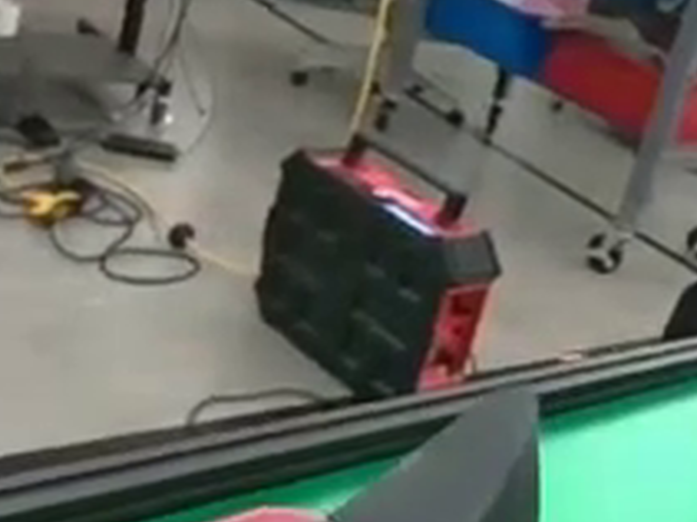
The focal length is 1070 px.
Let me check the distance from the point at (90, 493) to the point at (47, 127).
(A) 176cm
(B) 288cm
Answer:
B
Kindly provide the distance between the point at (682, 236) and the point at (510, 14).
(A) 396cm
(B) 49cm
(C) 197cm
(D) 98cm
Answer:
D
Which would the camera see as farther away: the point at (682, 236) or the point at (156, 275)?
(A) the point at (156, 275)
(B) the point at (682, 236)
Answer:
B
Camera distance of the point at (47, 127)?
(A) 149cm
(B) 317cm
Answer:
B
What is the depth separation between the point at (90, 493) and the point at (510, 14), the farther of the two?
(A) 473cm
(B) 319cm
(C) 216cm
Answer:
B
